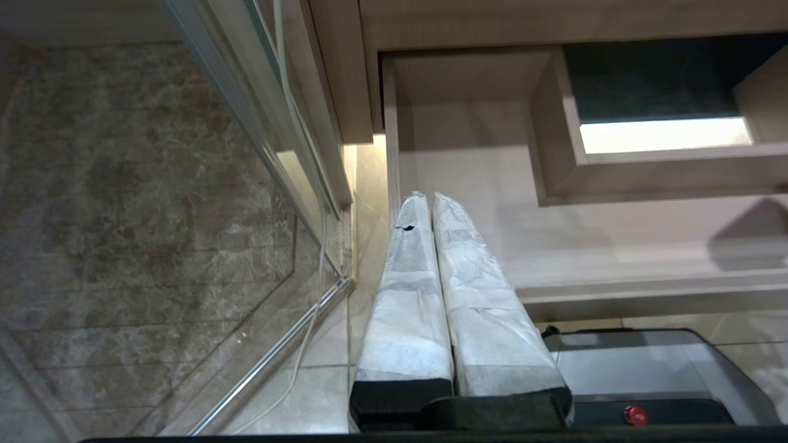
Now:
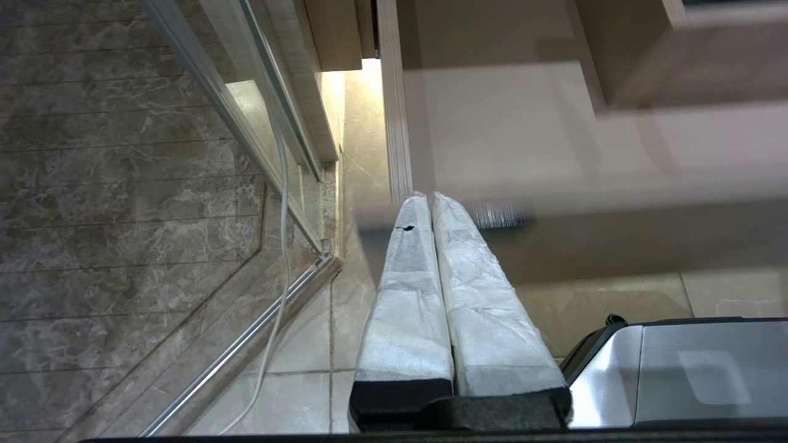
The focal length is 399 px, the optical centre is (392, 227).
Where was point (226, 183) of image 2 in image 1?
[265, 219]
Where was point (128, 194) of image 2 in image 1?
[189, 227]
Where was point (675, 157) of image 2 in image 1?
[592, 217]
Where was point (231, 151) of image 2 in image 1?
[268, 193]
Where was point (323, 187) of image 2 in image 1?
[342, 225]
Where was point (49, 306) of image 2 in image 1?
[134, 315]
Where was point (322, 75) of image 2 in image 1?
[344, 146]
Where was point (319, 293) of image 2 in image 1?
[339, 306]
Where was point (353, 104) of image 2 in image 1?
[364, 154]
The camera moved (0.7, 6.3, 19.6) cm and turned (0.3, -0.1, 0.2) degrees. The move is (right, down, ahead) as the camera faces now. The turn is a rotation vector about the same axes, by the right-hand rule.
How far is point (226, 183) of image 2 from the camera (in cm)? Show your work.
Match in image 1: (265, 219)
Lens distortion: small
Corrected for the turn = (265, 219) rotated by (-0.3, 0.1, -0.2) degrees = (266, 222)
Parallax in x = 266 - 226 = 40 px
Pixels from centre = 266 - 392 = -126 px
Depth = (focal length * move right - pixels from centre * move ahead) / parallax = (399 * 0.7 - (-126) * 19.6) / 40 = (279.3 - (-2469.6)) / 40 = 2748.9 / 40 = 68.7 cm
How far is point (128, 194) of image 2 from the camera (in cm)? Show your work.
Match in image 1: (189, 227)
Lens distortion: small
Corrected for the turn = (189, 227) rotated by (-0.3, 0.1, -0.2) degrees = (190, 230)
Parallax in x = 190 - 128 = 62 px
Pixels from centre = 190 - 392 = -202 px
Depth = (focal length * move right - pixels from centre * move ahead) / parallax = (399 * 0.7 - (-202) * 19.6) / 62 = (279.3 - (-3959.2)) / 62 = 4238.5 / 62 = 68.4 cm
